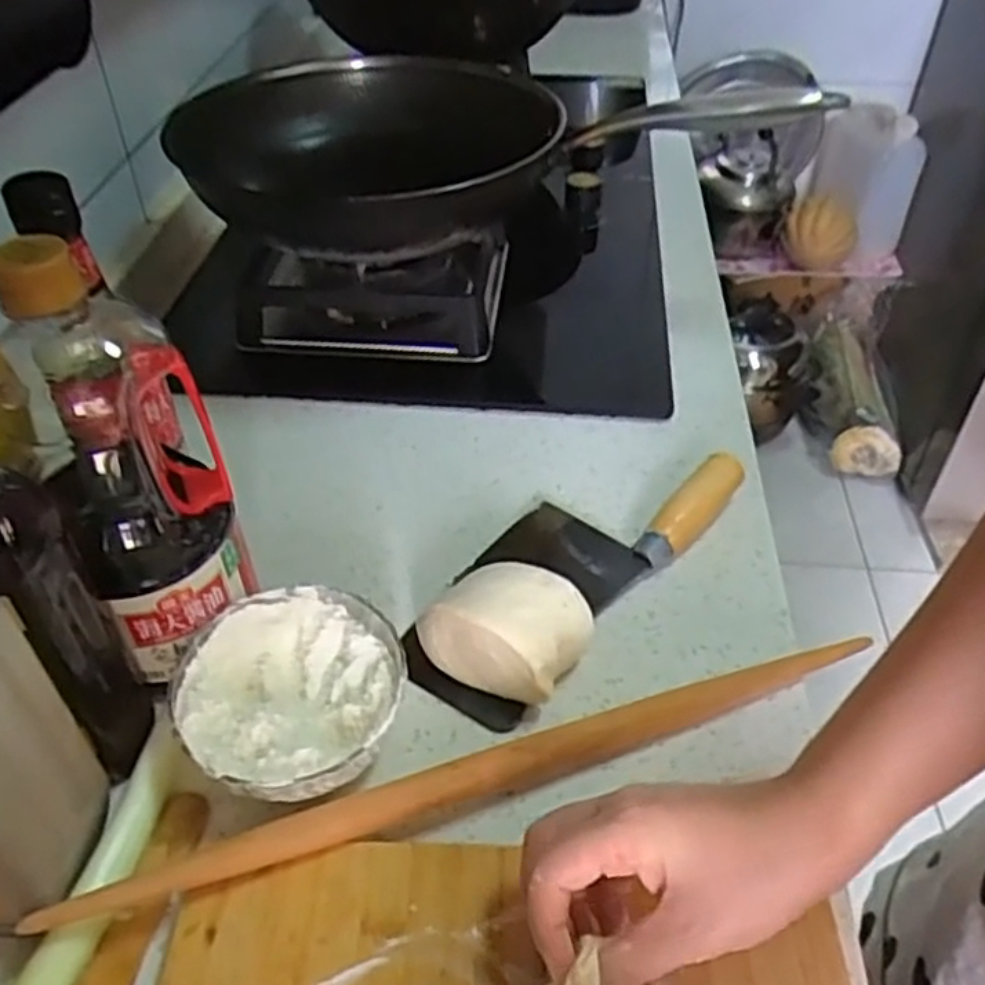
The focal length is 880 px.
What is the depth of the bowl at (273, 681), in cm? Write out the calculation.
Opposite edges: (170, 690), (402, 690)
Physical size ≈ 12.4 cm
Size in the image = 402 - 170 = 232 px
Depth = focal length * physical size / size in the image = 880 * 12.4 / 232 = 47.0 cm
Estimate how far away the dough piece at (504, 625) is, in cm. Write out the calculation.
Opposite edges: (437, 598), (552, 694)
Physical size ≈ 8.6 cm
Size in the image = sqrt((552 - 437)^2 + (694 - 598)^2) = 150 px
Depth = focal length * physical size / size in the image = 880 * 8.6 / 150 = 50.5 cm
